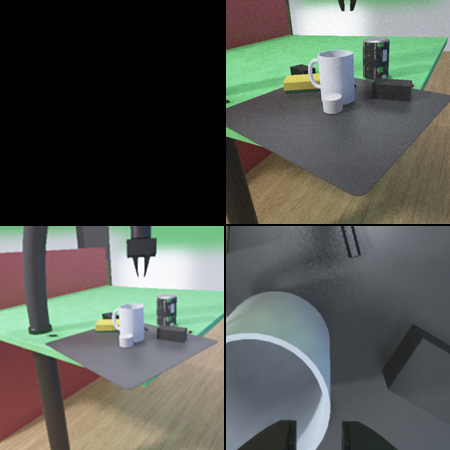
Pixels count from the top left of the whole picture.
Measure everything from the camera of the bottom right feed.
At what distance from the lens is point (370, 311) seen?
0.323 m

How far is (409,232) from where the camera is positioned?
0.307 m

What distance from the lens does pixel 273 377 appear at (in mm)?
331

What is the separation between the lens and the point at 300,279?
1.033 feet

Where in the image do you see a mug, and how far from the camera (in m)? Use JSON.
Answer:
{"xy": [250, 372], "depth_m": 0.330}
